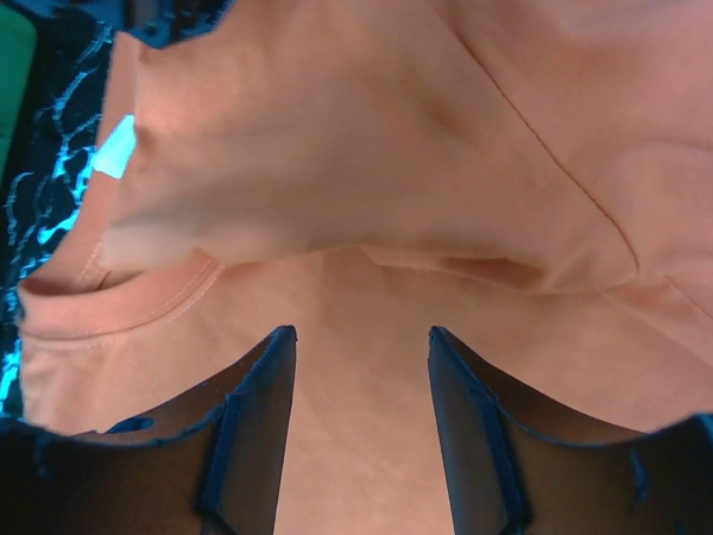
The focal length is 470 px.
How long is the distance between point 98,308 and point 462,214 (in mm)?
164

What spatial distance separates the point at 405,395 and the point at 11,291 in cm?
21.0

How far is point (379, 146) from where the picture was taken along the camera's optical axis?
0.511 feet

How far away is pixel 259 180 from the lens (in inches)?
6.53

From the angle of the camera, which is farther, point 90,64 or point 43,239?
point 43,239

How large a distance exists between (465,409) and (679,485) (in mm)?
59

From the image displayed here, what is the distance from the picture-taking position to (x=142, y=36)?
101 millimetres

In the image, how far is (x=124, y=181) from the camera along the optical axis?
0.18 m

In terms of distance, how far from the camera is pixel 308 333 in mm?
183

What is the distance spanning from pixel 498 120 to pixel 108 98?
155 millimetres

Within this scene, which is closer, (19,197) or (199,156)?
(199,156)

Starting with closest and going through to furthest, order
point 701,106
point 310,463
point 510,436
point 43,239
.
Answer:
1. point 510,436
2. point 701,106
3. point 310,463
4. point 43,239

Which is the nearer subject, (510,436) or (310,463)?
(510,436)

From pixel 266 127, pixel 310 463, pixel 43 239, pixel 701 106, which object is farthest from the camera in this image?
pixel 43 239

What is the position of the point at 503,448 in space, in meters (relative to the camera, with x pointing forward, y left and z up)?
(0.068, -0.022, -0.027)

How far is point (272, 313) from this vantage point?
187mm

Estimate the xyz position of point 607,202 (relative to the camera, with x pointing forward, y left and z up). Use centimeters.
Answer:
(13.8, -7.5, 1.9)

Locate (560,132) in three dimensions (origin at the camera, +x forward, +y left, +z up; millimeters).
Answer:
(138, -61, 40)

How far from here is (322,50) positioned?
15.4cm

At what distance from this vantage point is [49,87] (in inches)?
8.28

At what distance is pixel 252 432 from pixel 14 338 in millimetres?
221

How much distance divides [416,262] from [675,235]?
0.261 ft

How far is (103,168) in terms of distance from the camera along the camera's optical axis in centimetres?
18.2
